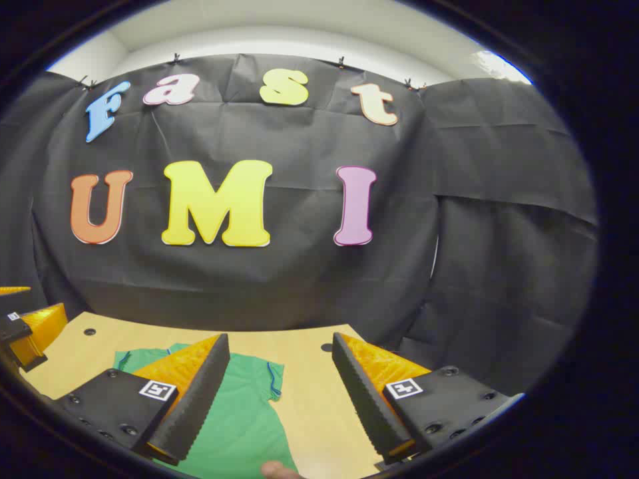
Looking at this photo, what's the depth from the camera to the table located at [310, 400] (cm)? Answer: 36.4
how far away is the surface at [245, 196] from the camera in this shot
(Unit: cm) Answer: 61.0
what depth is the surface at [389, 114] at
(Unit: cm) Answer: 73.4
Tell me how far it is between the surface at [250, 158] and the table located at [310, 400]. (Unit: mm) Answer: 788
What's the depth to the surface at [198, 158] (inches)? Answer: 21.8
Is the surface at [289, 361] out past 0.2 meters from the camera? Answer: Yes.
